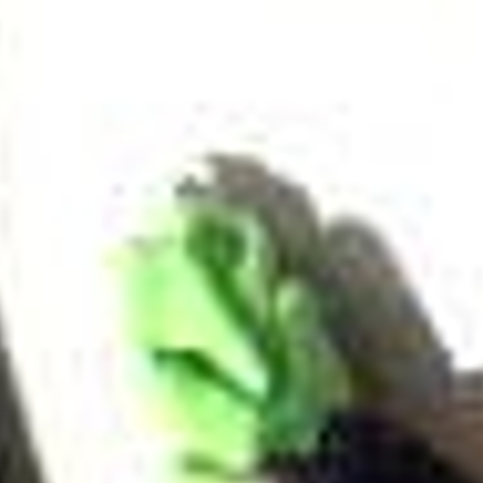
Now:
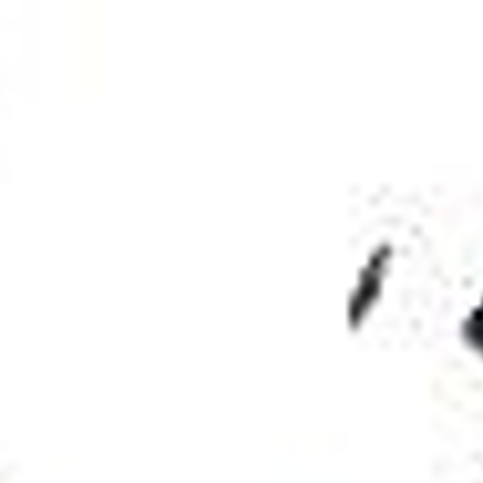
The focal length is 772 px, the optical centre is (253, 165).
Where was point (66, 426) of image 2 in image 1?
out of view
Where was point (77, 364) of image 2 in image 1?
out of view
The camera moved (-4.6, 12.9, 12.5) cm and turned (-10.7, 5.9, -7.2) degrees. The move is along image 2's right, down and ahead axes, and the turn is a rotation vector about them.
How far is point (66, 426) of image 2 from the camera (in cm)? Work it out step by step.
Same point in image 1: out of view, so can't triangulate
Depth by eye ≈ 17.3 cm
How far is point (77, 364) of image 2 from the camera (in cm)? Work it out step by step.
Same point in image 1: out of view, so can't triangulate
Depth by eye ≈ 16.3 cm
